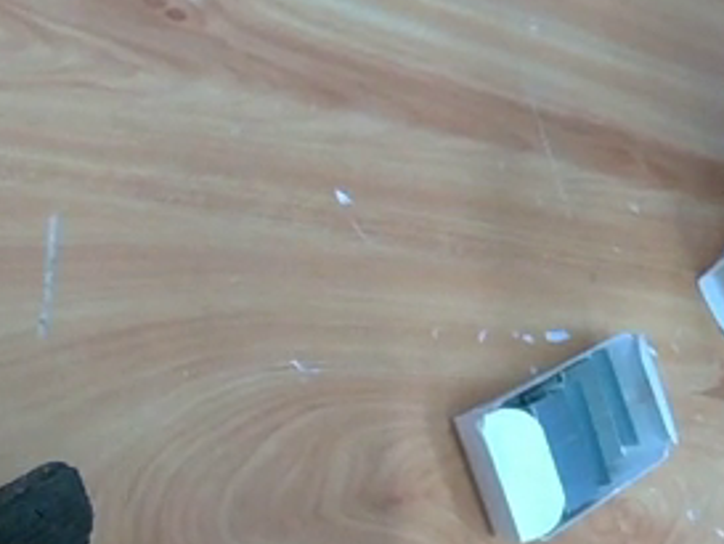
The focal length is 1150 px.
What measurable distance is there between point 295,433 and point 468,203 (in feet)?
0.25

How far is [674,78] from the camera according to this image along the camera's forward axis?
34.5cm

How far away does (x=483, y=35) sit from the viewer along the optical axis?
0.29 metres

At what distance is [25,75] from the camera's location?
0.688ft

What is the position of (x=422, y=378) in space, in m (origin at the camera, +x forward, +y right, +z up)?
(0.252, 0.014, -0.024)

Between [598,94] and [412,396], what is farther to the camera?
[598,94]

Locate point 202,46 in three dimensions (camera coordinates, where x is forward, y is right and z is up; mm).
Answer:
(236, -32, 45)

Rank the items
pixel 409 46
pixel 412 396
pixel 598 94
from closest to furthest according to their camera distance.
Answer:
pixel 412 396
pixel 409 46
pixel 598 94

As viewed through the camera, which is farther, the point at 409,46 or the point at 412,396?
the point at 409,46

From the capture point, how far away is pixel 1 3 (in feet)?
0.69

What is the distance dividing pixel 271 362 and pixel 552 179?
0.10 metres

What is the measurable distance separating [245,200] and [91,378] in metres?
0.05

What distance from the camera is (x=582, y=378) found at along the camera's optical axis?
0.875 feet

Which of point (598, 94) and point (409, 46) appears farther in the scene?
point (598, 94)

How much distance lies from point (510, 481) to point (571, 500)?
20 mm

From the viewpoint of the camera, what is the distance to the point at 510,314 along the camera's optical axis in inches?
10.81

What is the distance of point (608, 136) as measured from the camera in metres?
0.32

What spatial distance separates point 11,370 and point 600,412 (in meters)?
0.14

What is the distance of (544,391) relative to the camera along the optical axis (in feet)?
0.85

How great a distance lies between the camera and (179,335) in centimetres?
21.6

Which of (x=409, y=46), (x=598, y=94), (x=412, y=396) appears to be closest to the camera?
(x=412, y=396)

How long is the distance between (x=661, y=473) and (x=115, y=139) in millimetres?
168

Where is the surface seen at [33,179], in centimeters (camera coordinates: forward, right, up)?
(20.6, -5.7, 1.6)
